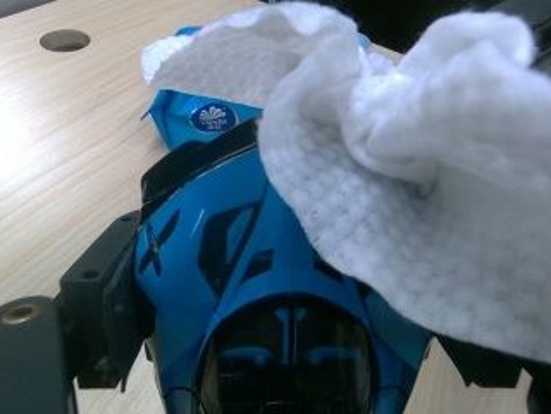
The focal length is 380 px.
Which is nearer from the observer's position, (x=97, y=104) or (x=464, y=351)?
(x=464, y=351)

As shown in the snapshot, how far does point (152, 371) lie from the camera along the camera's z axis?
18.6 centimetres

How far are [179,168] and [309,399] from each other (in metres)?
0.054

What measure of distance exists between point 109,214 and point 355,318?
21.3 centimetres

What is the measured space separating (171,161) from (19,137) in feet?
0.886

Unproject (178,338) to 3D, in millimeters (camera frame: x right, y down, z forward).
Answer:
(-20, 28, 77)

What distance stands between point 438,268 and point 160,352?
0.058 meters

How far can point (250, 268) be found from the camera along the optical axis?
72 millimetres

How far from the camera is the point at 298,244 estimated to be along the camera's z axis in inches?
2.80

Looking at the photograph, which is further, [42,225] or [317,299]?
[42,225]

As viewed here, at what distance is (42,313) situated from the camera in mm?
64

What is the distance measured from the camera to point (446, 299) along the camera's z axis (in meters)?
0.069

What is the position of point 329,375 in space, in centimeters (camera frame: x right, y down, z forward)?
(1.1, 3.4, 7.6)

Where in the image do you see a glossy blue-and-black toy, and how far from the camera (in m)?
(243, 285), 0.073 m

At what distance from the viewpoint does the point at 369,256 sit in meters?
0.068

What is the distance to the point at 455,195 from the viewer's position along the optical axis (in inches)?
2.57

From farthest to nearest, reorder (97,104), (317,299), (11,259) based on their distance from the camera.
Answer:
(97,104) → (11,259) → (317,299)

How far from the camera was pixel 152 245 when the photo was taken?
0.075m
